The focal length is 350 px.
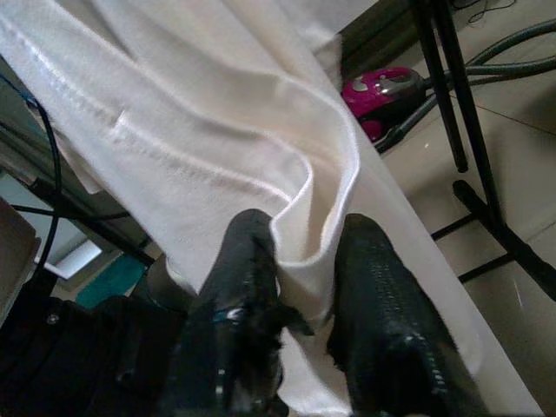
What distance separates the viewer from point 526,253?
0.798 metres

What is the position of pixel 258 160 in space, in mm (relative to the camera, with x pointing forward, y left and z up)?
(105, 5, 13)

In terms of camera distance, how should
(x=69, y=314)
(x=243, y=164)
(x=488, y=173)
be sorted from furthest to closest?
1. (x=488, y=173)
2. (x=69, y=314)
3. (x=243, y=164)

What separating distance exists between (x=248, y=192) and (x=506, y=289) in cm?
90.9

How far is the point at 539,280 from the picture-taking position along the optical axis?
0.774m

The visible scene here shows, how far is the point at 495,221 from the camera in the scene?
83.0 centimetres

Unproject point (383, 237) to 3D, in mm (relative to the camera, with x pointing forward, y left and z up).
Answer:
(75, -23, -8)

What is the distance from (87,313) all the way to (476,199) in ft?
3.006

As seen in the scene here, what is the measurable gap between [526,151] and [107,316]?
103.6 cm

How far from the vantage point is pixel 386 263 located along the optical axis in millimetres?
66

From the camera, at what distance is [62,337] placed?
194 mm

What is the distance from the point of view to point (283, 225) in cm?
7.9

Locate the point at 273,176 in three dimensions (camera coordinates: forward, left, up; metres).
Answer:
(0.105, 0.001, 0.008)

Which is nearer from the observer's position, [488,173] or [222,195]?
[222,195]

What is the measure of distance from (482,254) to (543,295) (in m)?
0.142

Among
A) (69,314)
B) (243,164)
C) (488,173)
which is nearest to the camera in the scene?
(243,164)

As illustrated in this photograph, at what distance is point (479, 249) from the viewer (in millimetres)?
859

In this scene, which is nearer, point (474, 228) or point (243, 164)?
point (243, 164)

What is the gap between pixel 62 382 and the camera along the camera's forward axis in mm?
189

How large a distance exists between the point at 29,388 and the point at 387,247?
20.7 cm

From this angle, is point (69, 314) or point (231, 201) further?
point (69, 314)

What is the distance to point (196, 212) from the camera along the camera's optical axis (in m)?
0.113

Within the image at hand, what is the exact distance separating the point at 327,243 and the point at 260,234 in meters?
0.014
